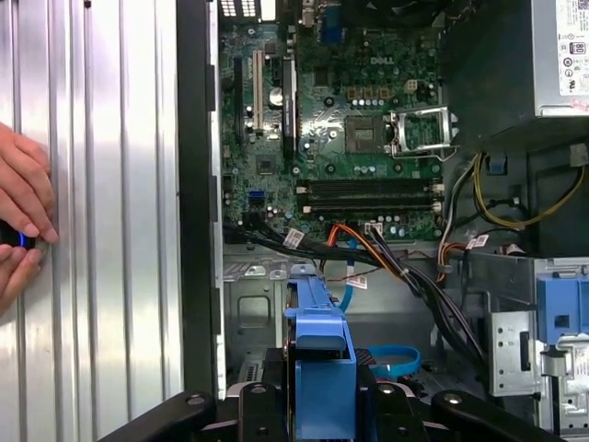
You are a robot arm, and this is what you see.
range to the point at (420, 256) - 0.414 meters.
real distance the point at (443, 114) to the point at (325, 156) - 0.135 meters.
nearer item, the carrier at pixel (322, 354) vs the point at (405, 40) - The carrier at pixel (322, 354).
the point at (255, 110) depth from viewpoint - 0.392 meters.
